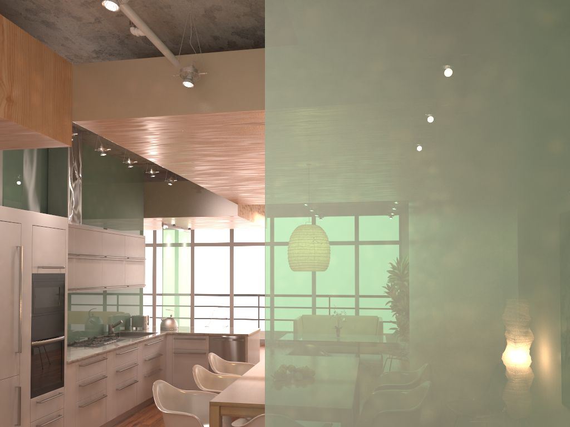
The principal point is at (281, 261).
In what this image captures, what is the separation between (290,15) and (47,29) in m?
2.14

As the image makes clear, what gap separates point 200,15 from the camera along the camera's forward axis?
3141 millimetres

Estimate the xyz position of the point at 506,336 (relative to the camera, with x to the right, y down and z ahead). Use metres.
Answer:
(0.86, 0.28, 1.87)

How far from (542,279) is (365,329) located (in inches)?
27.0

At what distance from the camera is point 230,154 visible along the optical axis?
4329mm

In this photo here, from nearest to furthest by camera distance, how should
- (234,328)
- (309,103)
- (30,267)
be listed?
(309,103)
(30,267)
(234,328)

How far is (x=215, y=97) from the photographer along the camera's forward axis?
3.20 metres

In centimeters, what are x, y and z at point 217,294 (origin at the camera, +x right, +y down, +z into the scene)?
(-159, 83, 1220)

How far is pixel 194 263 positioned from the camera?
12.3m

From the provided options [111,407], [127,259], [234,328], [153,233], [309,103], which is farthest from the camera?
[153,233]

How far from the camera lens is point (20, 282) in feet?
13.3

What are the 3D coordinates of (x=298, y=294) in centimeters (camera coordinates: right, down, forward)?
(7, 14, 202)

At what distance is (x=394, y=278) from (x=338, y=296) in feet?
0.77

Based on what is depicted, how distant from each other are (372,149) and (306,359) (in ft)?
2.92

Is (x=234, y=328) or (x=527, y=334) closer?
(x=527, y=334)

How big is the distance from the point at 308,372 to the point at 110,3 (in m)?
1.80

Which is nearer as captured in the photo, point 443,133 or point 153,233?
point 443,133

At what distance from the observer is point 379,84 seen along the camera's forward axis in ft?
6.47

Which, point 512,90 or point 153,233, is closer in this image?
point 512,90

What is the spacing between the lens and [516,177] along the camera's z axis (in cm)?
187

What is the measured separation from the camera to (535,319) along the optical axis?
1.85m

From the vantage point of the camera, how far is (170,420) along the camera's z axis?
3.74 metres

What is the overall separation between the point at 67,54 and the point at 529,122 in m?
3.31
